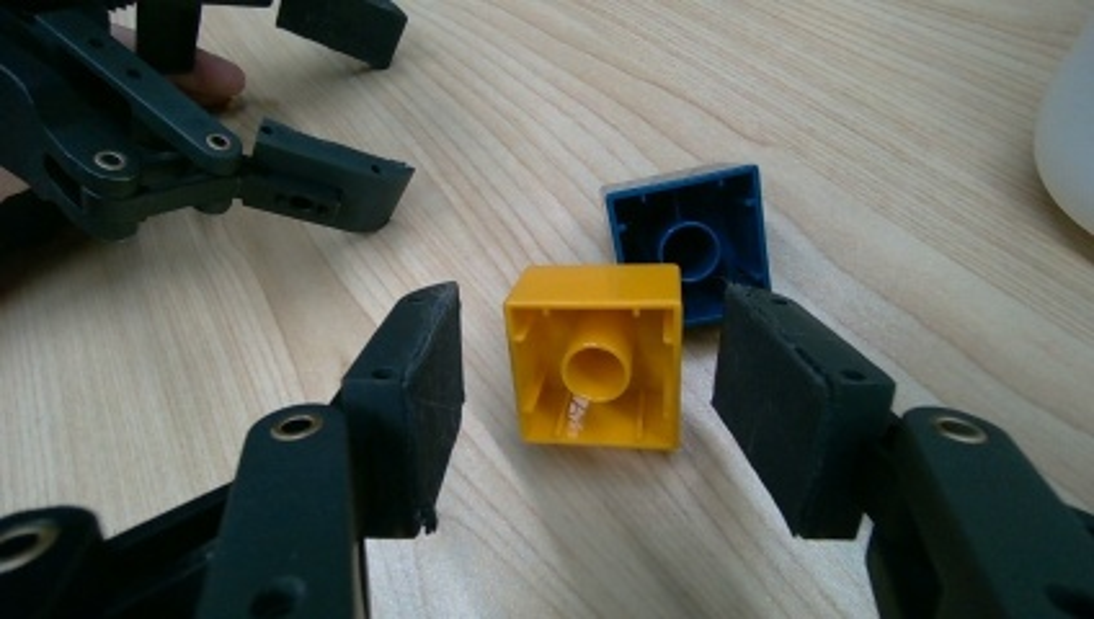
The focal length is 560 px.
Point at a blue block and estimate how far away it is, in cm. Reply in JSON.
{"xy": [685, 215], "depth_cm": 12.2}
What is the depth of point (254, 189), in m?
0.137
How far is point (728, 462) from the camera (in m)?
0.115
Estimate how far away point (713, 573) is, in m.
0.105
